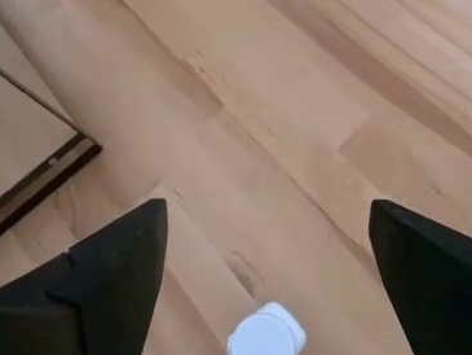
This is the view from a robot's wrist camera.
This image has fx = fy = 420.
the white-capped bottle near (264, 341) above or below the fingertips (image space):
below
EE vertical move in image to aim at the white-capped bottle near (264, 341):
down
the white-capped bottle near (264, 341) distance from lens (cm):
25.6
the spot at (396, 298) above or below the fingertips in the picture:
below
